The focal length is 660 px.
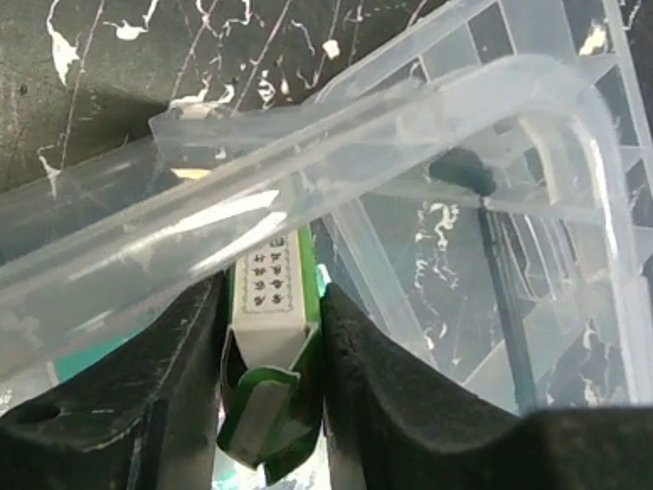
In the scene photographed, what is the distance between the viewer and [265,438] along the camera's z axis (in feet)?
0.400

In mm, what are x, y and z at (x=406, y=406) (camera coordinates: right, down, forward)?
(9, 19, 80)

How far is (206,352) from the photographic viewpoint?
0.116 metres

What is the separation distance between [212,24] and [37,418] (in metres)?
0.152

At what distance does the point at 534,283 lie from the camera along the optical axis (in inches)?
11.19

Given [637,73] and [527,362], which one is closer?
[527,362]

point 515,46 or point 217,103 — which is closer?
point 217,103

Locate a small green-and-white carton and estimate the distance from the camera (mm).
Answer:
(270, 287), 125 mm

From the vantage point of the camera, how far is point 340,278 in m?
0.236

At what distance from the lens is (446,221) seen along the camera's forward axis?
0.872 feet

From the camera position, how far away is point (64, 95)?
174 millimetres

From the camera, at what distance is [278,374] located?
0.384 feet

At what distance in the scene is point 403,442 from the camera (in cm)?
6.2

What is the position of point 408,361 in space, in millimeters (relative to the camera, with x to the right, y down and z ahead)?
(12, 17, 98)

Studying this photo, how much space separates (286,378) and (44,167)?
0.100 m

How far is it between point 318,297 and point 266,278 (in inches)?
0.42

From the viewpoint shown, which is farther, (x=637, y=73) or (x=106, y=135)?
(x=637, y=73)
